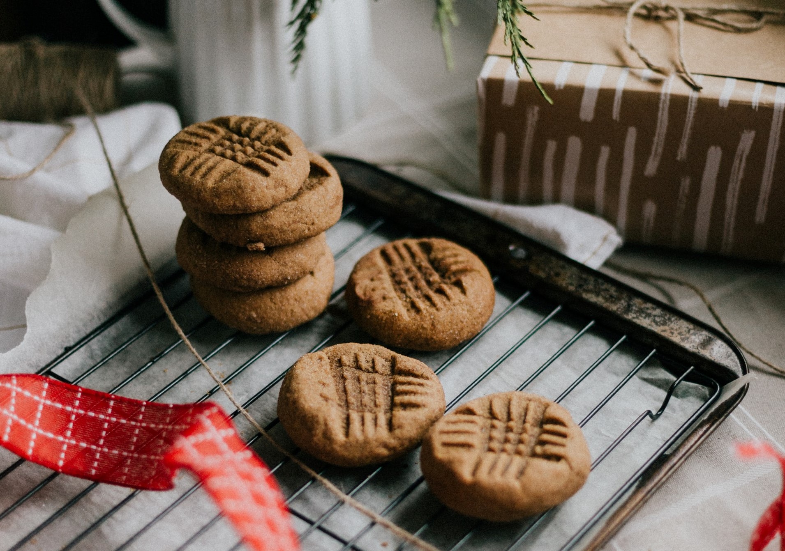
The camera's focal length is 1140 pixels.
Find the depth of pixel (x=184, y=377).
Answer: 417 mm
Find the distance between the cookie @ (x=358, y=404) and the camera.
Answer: 384 mm
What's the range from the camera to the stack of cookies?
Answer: 388 mm
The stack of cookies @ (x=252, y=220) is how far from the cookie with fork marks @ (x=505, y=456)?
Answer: 116 mm
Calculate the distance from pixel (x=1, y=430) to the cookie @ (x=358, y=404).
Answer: 119 mm
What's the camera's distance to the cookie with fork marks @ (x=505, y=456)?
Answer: 361 mm
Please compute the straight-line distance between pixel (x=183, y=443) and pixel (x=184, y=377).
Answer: 40 mm
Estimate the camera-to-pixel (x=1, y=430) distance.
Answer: 382 mm
